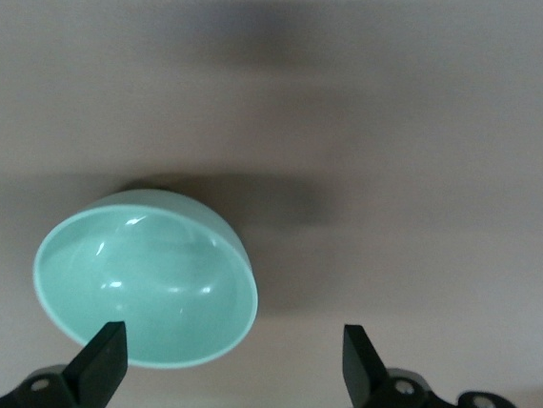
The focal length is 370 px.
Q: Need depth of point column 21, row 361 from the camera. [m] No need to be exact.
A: Approximately 0.34 metres
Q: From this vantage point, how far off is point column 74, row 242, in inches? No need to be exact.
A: Approximately 9 inches
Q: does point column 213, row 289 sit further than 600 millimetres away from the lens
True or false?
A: False
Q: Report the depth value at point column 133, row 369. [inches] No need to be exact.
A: Approximately 14 inches
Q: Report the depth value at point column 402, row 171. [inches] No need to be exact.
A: Approximately 9 inches
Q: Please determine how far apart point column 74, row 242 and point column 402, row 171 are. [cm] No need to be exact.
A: Approximately 21 centimetres
